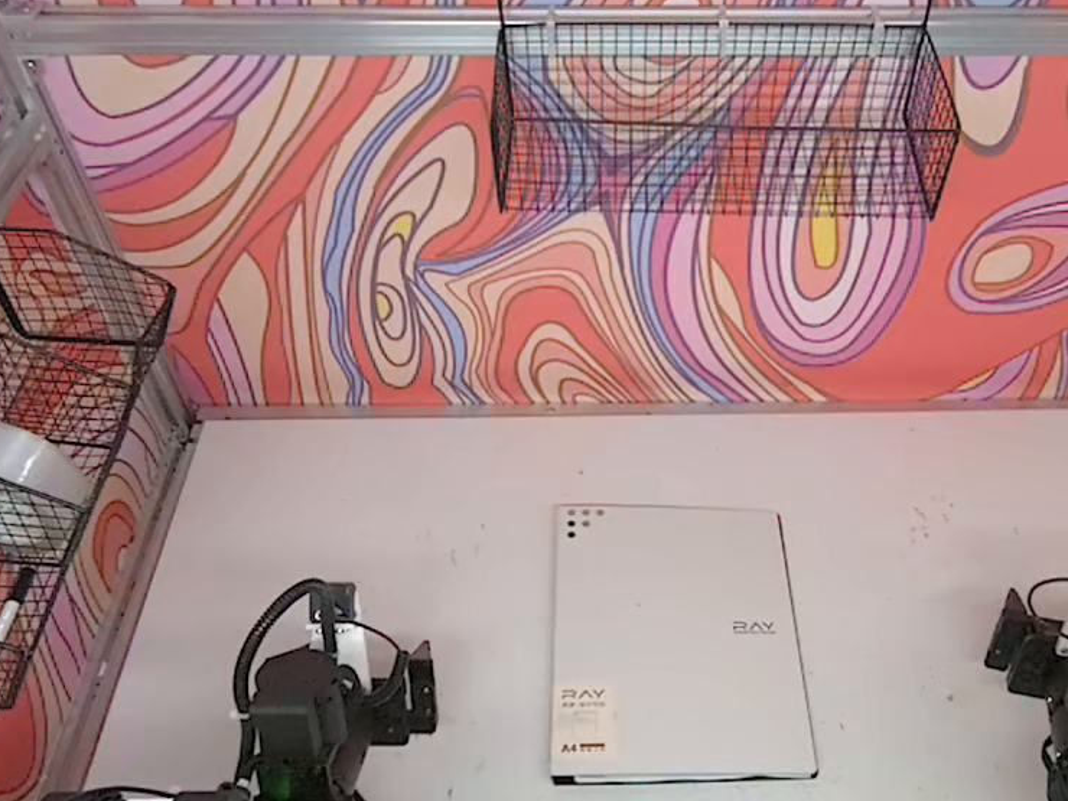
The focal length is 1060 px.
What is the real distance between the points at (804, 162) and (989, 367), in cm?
36.7
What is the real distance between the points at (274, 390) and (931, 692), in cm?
81.3
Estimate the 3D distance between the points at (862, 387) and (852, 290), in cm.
13.7
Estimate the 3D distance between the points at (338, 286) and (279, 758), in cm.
59.8
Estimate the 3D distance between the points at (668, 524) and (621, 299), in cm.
26.1
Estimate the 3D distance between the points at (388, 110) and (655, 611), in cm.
54.2
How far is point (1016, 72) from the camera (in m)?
0.99
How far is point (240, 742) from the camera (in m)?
0.74
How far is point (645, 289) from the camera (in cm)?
116.3
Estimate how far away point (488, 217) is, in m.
1.09
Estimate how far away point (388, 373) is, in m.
1.24
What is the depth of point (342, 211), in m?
1.08
